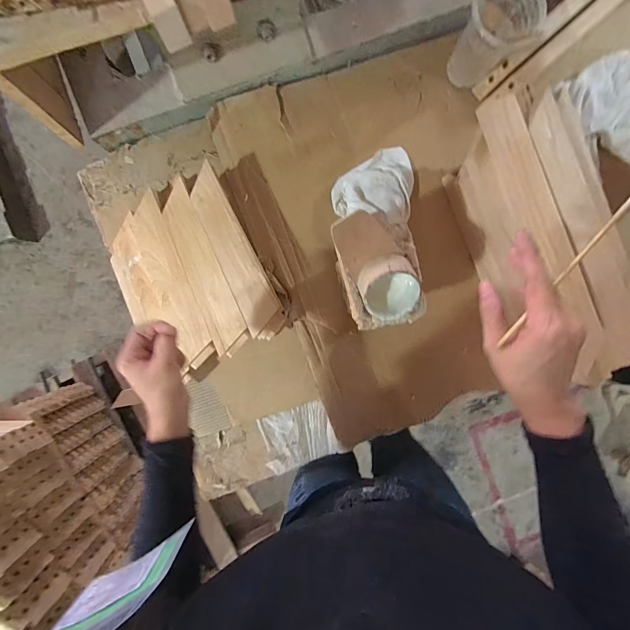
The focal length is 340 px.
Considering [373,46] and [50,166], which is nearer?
[373,46]

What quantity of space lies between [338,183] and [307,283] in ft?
0.642

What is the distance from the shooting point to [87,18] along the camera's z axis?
40.5cm

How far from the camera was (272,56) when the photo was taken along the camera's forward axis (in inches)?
23.53

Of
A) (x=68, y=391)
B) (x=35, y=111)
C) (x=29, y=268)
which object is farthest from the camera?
(x=29, y=268)

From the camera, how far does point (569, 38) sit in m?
0.633

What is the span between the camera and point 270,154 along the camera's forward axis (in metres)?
0.639

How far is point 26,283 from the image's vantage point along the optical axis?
1.290 meters

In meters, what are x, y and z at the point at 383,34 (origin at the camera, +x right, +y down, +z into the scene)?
(0.122, -0.502, 0.610)

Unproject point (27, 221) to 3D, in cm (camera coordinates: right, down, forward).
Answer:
(-102.9, -33.6, 122.2)

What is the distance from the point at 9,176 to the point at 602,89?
171.8 centimetres

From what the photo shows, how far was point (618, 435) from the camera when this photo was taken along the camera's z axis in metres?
1.406

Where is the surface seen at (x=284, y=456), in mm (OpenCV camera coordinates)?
(-60, 281, 680)

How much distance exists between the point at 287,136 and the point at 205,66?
0.174 meters

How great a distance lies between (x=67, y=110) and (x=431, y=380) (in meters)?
0.812

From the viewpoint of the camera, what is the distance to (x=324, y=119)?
63.4 cm

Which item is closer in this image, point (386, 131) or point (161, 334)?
point (161, 334)

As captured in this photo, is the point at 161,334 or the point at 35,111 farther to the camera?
the point at 35,111

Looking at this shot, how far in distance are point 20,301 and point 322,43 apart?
138.8 centimetres

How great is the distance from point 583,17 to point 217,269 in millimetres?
799

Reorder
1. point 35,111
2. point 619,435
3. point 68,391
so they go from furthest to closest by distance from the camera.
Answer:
1. point 619,435
2. point 68,391
3. point 35,111

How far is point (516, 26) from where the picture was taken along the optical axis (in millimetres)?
552

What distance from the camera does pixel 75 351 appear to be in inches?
51.76
